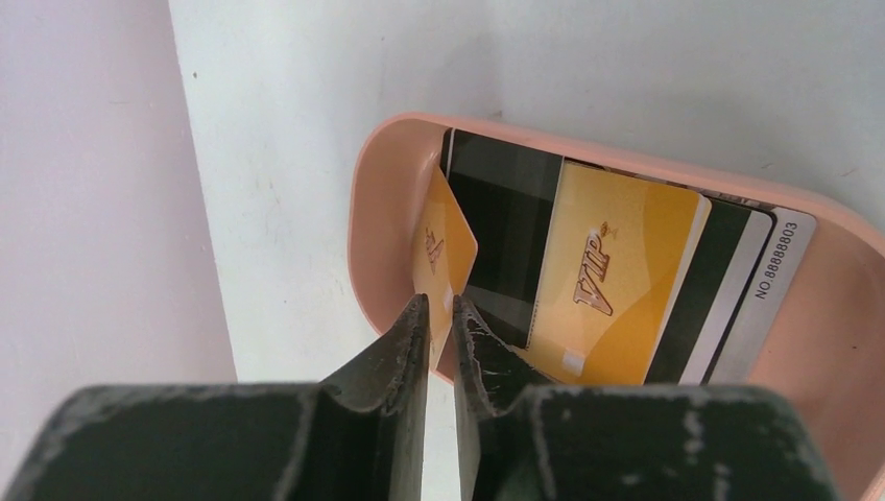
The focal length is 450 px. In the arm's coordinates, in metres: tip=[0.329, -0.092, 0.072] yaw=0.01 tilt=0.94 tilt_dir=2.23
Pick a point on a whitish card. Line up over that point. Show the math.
Whitish card: at (782, 261)
Where the gripper would land: (507, 281)
Error right in the picture ≈ 0.087 m
Error up in the picture ≈ 0.018 m
Picture right, in the arm's axes = (cos(yaw), sin(yaw)) = (cos(0.01), sin(0.01)) = (1.000, 0.010)
Picture up, in the arm's axes = (-sin(yaw), cos(yaw)) = (-0.010, 1.000)
Move = error right × picture right + error up × picture up = 0.087 × (1.000, 0.010) + 0.018 × (-0.010, 1.000) = (0.087, 0.019) m
Goal = tip + move = (0.329, -0.092) + (0.087, 0.019) = (0.416, -0.073) m
Distance to move = √(0.087² + 0.019²) = 0.089 m
Lined up to begin with (within 0.02 m)? 0.089 ≥ 0.02, so no
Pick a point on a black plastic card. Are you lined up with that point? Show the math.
Black plastic card: at (511, 210)
Where the gripper would land: (507, 281)
Error right in the picture ≈ 0.002 m
Error up in the picture ≈ 0.029 m
Picture right, in the arm's axes = (cos(yaw), sin(yaw)) = (cos(0.01), sin(0.01)) = (1.000, 0.010)
Picture up, in the arm's axes = (-sin(yaw), cos(yaw)) = (-0.010, 1.000)
Move = error right × picture right + error up × picture up = 0.002 × (1.000, 0.010) + 0.029 × (-0.010, 1.000) = (0.002, 0.029) m
Goal = tip + move = (0.329, -0.092) + (0.002, 0.029) = (0.331, -0.063) m
Distance to move = √(0.002² + 0.029²) = 0.029 m
Lined up (within 0.02 m)? 0.029 ≥ 0.02, so no
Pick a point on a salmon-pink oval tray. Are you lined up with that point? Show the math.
Salmon-pink oval tray: at (365, 210)
Where the gripper would land: (507, 281)
Error right in the picture ≈ -0.059 m
Error up in the picture ≈ 0.028 m
Picture right, in the arm's axes = (cos(yaw), sin(yaw)) = (cos(0.01), sin(0.01)) = (1.000, 0.010)
Picture up, in the arm's axes = (-sin(yaw), cos(yaw)) = (-0.010, 1.000)
Move = error right × picture right + error up × picture up = -0.059 × (1.000, 0.010) + 0.028 × (-0.010, 1.000) = (-0.059, 0.027) m
Goal = tip + move = (0.329, -0.092) + (-0.059, 0.027) = (0.270, -0.065) m
Distance to move = √((-0.059)² + 0.027²) = 0.065 m
Lined up (within 0.02 m)? 0.065 ≥ 0.02, so no
